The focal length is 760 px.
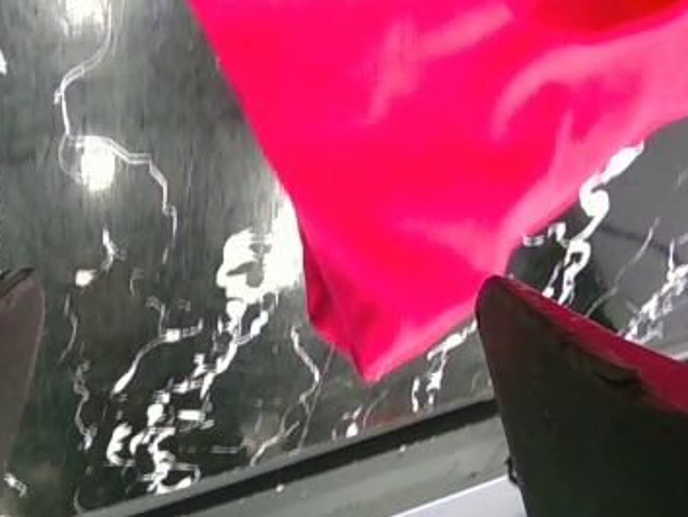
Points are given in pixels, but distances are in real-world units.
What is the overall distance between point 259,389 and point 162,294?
0.342 ft

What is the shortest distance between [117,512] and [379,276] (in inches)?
10.94

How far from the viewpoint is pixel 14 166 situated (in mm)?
204

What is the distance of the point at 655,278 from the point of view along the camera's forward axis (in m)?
0.464

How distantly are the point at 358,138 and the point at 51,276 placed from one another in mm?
119

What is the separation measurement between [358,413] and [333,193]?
0.859 feet

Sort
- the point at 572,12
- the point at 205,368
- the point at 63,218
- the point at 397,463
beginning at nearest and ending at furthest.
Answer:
the point at 572,12 < the point at 63,218 < the point at 205,368 < the point at 397,463

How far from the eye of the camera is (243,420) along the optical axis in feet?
1.263

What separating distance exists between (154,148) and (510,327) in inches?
5.10

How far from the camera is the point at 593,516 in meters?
0.103

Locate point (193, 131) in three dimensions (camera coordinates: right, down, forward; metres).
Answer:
(-0.045, -0.038, 0.223)

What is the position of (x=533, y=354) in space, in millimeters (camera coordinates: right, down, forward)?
(30, 15, 125)

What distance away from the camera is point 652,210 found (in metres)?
0.393

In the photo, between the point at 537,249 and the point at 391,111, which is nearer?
the point at 391,111

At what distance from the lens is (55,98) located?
0.193m

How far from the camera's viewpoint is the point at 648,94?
20.4 cm

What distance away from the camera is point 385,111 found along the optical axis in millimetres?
192

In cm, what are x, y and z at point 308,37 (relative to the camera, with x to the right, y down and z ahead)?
(-0.9, -5.3, 18.0)

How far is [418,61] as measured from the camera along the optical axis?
0.187 metres

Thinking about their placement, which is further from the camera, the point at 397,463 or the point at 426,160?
the point at 397,463

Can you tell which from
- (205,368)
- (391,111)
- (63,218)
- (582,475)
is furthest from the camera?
(205,368)

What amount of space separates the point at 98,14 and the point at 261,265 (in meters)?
0.130

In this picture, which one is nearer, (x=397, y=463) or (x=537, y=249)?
(x=537, y=249)
